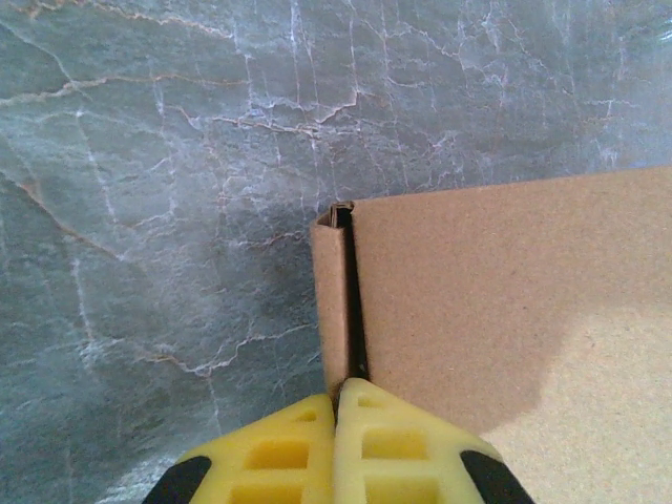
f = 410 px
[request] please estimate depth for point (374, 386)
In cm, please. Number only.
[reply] 8.6
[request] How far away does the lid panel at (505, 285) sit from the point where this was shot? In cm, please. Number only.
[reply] 9.8
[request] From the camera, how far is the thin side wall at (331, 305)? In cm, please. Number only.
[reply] 8.9
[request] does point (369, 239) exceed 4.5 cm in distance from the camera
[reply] Yes
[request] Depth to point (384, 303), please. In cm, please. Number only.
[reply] 9.4
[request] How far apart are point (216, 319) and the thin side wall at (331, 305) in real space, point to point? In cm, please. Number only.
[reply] 3.2
